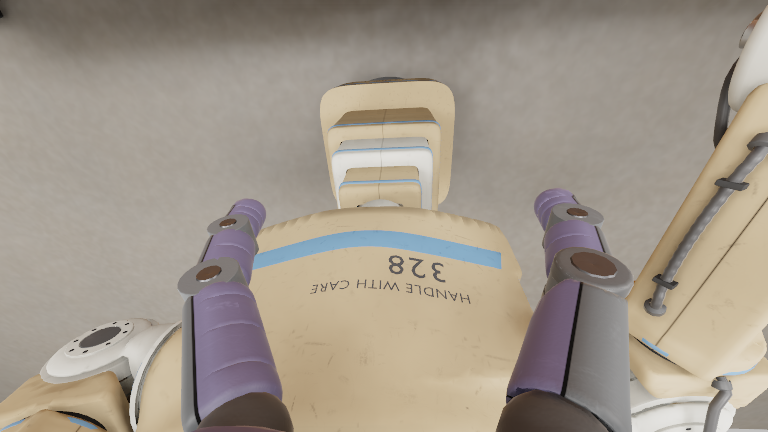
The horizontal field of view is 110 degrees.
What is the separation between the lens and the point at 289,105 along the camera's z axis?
3.954ft

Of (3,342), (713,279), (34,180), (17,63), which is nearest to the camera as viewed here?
(713,279)

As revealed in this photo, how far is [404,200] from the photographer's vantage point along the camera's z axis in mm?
589

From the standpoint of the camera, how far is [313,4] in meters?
1.021

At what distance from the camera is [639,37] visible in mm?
1026

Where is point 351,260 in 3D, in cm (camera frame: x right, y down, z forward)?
(-4.0, 5.4, 33.4)

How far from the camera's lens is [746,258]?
0.167 m

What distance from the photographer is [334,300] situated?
0.956 feet

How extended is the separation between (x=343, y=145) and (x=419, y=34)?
64.2 cm

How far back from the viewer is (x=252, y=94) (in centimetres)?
118.9

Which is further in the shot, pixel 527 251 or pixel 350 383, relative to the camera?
pixel 527 251

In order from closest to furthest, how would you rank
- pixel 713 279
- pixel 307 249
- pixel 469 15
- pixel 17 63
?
pixel 713 279 < pixel 307 249 < pixel 469 15 < pixel 17 63

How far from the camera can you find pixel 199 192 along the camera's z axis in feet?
4.746

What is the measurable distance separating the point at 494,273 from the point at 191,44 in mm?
1415

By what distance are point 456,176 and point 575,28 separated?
69.8 centimetres

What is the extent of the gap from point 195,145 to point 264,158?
1.085 ft

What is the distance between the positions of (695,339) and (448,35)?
115.9 cm

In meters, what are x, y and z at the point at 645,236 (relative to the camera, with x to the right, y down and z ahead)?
(1.395, 0.109, 1.458)

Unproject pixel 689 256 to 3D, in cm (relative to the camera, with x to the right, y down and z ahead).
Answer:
(21.2, 2.8, 18.9)

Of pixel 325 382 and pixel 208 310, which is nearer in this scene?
pixel 208 310

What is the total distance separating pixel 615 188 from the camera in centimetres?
133.0

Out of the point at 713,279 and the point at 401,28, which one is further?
the point at 401,28

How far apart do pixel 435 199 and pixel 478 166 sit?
55.6cm
